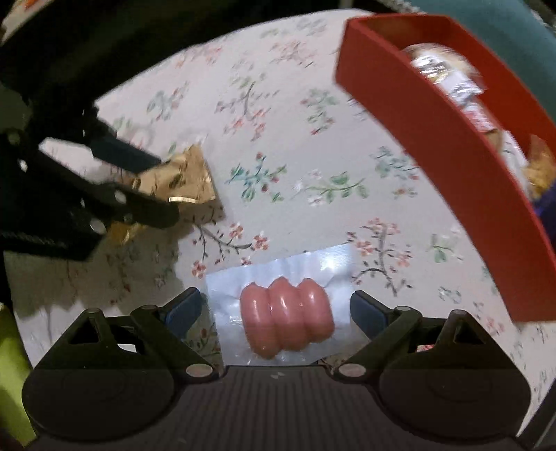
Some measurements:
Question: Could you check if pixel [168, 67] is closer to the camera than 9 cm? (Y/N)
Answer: N

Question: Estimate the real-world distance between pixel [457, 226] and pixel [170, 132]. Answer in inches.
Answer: About 9.8 in

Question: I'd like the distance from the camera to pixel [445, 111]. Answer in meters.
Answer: About 0.128 m

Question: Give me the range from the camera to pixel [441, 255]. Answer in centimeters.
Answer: About 16.7 cm

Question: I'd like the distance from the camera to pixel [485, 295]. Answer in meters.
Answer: About 0.158 m

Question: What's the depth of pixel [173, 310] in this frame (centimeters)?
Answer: About 9.8 cm

